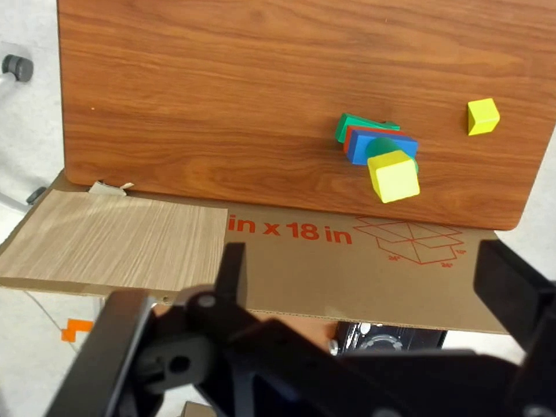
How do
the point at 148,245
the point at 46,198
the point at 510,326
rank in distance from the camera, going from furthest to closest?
the point at 46,198, the point at 148,245, the point at 510,326

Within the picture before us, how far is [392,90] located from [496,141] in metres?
0.15

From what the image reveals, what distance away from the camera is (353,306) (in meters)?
0.46

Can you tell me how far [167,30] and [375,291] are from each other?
37.0cm

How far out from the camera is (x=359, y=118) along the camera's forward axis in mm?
478

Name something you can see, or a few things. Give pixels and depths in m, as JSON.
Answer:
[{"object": "wood-grain sheet", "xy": [136, 241], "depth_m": 0.486}, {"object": "cardboard panel", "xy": [339, 284], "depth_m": 0.478}, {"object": "loose yellow block", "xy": [482, 118], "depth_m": 0.493}]

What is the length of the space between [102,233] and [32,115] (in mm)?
946

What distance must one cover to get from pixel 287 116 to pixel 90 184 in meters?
0.26

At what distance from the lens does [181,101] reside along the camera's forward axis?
0.50 meters

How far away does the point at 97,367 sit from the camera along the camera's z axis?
8.9 centimetres

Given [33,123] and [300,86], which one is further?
[33,123]

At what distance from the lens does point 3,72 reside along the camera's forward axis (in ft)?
3.70

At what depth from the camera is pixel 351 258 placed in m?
0.51

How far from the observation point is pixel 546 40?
0.48 meters

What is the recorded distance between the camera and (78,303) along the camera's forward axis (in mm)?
1475

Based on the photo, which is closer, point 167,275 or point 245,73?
point 167,275

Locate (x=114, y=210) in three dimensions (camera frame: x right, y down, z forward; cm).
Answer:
(-19.9, 0.2, 52.3)

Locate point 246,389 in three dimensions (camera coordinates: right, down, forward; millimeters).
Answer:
(-7, 42, 98)
